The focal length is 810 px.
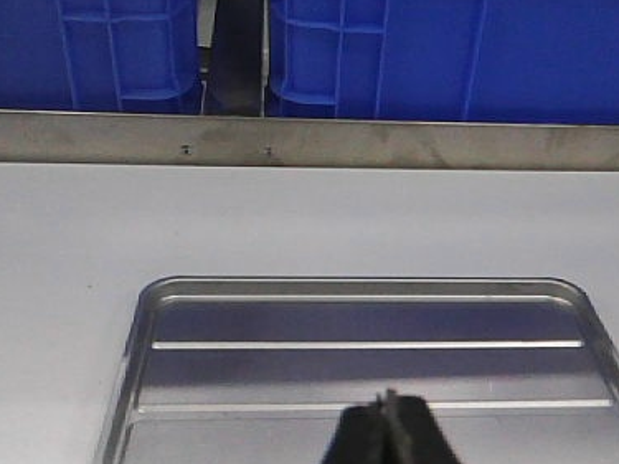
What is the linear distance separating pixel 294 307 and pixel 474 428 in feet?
0.40

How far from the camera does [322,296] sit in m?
0.44

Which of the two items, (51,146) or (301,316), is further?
(51,146)

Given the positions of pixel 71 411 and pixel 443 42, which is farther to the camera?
pixel 443 42

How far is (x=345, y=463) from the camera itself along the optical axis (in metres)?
0.09

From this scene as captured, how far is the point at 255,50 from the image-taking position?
65.6 centimetres

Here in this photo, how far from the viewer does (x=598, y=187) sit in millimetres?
577

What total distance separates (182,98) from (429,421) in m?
0.50

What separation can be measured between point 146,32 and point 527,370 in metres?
0.33

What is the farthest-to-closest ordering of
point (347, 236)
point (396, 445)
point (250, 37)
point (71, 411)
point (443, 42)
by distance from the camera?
point (250, 37), point (443, 42), point (347, 236), point (71, 411), point (396, 445)

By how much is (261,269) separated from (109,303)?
0.09 meters

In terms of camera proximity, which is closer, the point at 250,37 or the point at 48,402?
the point at 48,402

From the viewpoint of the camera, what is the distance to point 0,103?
572mm

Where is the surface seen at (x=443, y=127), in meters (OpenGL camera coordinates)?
(0.096, 0.075, -0.578)

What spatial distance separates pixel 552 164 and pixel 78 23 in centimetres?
34.2

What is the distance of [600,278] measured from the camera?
47.5 cm

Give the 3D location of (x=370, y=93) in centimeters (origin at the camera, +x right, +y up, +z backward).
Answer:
(4.3, 9.8, -57.2)

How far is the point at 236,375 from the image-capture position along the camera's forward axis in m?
0.39

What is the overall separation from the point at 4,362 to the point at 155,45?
24.2 cm

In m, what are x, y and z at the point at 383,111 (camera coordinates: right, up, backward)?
(0.053, 0.086, -0.581)

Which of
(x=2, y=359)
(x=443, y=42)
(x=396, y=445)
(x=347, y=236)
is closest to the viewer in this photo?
(x=396, y=445)

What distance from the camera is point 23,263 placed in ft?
1.54

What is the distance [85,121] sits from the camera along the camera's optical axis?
56.9 centimetres
